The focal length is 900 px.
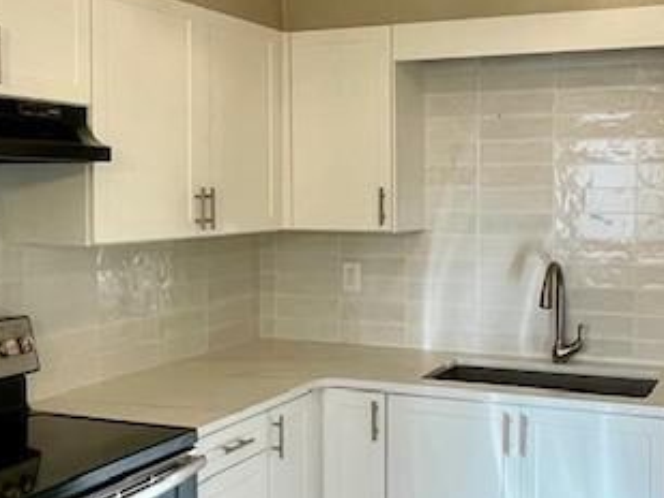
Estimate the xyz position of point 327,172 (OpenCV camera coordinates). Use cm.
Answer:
(-1, -28, 332)

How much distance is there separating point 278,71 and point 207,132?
0.53 metres

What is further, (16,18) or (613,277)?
(613,277)

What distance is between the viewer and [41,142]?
224 cm

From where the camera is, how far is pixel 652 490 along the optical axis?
2.59 metres

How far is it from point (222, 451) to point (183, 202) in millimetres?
768

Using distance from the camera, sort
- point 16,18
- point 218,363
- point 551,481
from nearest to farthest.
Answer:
point 16,18
point 551,481
point 218,363

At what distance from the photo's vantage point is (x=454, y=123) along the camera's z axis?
11.1ft

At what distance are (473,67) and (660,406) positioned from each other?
4.78ft

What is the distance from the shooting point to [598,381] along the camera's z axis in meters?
3.07

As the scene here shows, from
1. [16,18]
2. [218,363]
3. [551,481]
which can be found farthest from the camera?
[218,363]

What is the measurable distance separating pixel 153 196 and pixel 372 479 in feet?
3.84

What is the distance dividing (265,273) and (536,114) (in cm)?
131

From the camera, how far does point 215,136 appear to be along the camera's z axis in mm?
2987

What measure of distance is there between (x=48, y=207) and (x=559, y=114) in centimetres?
176

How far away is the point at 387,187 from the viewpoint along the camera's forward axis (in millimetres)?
3228

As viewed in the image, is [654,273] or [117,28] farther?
[654,273]

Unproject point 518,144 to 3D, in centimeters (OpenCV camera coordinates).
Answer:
(70, -39, 327)

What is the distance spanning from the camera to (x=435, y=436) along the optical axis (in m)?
2.89

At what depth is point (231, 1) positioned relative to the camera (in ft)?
10.8

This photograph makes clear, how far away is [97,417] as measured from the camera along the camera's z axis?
2564 millimetres

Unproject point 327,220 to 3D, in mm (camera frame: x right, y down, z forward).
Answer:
(-11, -108, 3329)
